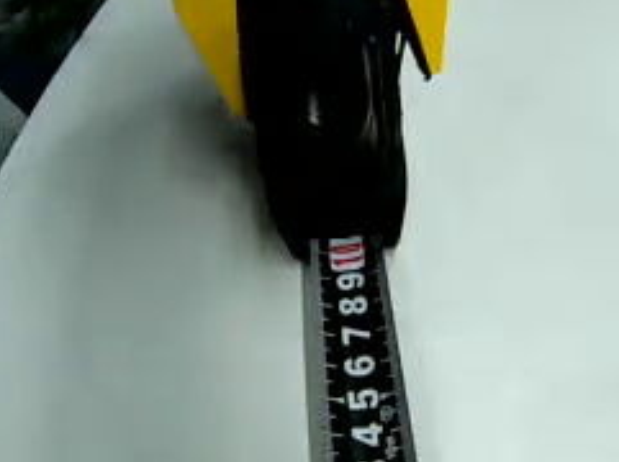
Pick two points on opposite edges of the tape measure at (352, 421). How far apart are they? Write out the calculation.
Actual size ~ 2.5 cm
Edge pixels: (311, 428), (407, 413)
Size in the image = sqrt((407 - 311)**2 + (428 - 413)**2) = 97 px
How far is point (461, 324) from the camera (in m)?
0.161
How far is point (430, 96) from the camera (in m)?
0.229
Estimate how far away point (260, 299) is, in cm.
17.0
